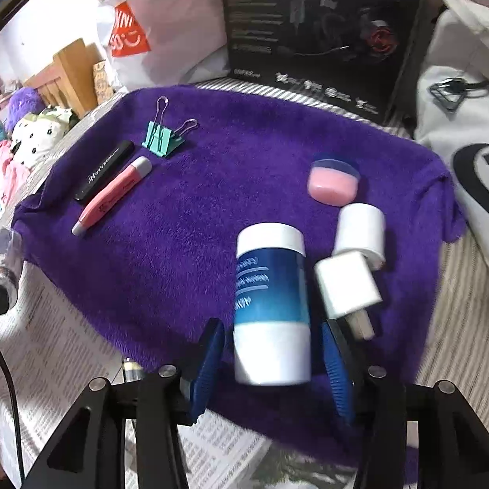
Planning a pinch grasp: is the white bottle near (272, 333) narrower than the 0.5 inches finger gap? no
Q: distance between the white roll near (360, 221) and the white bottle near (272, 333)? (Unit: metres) 0.078 metres
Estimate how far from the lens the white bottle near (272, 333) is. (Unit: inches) 3.8 inches
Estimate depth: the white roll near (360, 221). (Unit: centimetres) 12.8 centimetres
